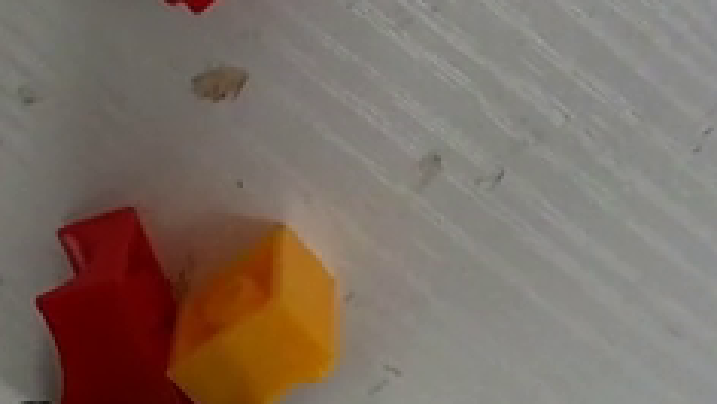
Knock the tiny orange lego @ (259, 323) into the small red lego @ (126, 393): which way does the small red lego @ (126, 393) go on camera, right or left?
left

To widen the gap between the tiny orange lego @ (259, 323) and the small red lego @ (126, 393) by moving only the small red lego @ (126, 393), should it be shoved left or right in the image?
left

